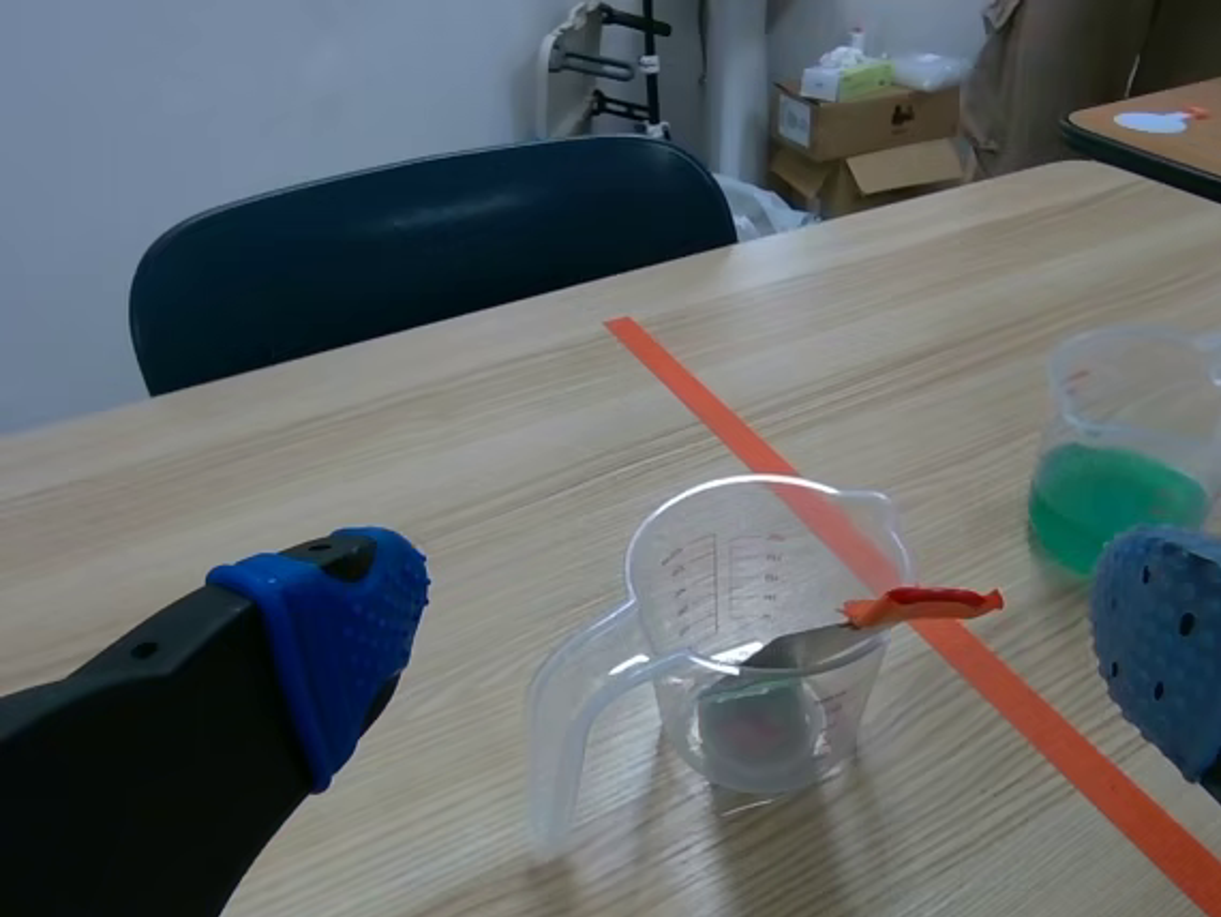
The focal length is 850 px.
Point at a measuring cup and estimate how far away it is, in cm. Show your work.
Pixel: (731, 568)
Edges: (668, 503), (746, 792)
Span in pixels = √((746 − 668)² + (792 − 503)²) = 299 px
Real span ≈ 10.7 cm
Distance from the camera = focal length × real span ÷ span in pixels = 850 × 10.7 ÷ 299 = 30.4 cm
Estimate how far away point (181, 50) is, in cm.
91.2
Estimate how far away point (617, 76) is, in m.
2.16
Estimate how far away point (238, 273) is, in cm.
55.0
